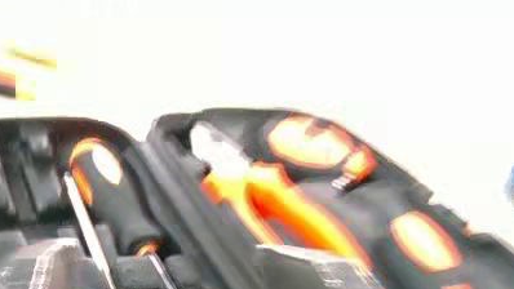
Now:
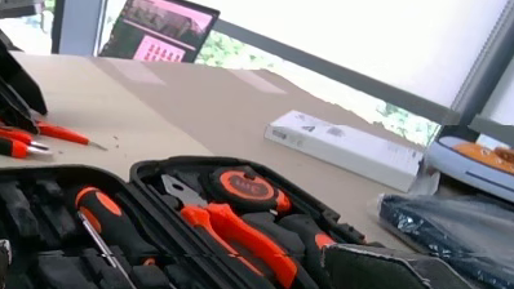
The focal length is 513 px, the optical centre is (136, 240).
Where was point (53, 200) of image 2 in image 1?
[39, 160]
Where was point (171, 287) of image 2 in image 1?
out of view
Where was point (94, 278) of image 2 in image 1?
hidden
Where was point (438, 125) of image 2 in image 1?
out of view
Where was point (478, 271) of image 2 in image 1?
out of view
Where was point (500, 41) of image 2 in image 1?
out of view
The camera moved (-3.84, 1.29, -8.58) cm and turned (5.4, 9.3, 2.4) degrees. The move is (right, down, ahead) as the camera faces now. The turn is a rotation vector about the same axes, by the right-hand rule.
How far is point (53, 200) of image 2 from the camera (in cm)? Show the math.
In image 1: (39, 160)
Lens distortion: small
Corrected for the turn = (39, 160) rotated by (-5.4, -9.3, -2.4) degrees = (-52, 213)
Shift in x = -52 − 53 = -105 px
Pixels from centre = -52 − 136 = -188 px
Depth = (focal length × move right − pixels from centre × move ahead) ÷ shift = (513 × (-3.84) − (-188) × (-8.58)) ÷ (-105) = (-1969.92 − 1613.04) ÷ (-105) = -3582.96 ÷ (-105) = 34.1 cm
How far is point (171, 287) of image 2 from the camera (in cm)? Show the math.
In image 1: out of view, so can't triangulate
Depth ≈ 28.7 cm
